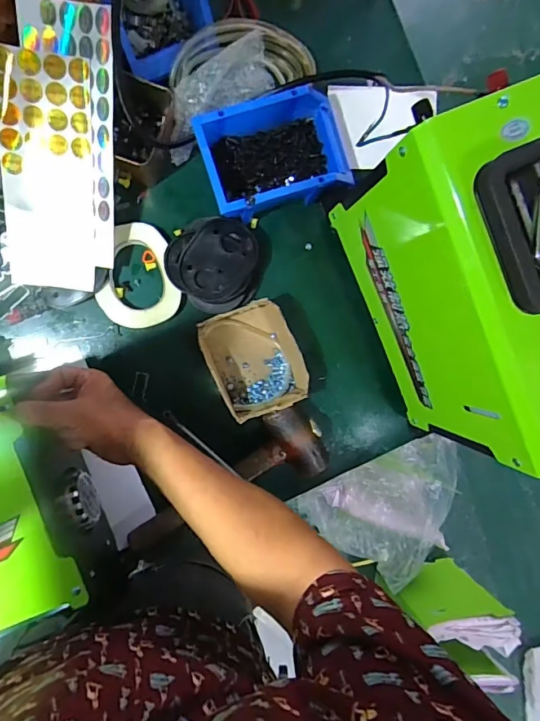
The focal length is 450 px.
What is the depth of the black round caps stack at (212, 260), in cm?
56.4
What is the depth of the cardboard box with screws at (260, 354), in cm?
57.0
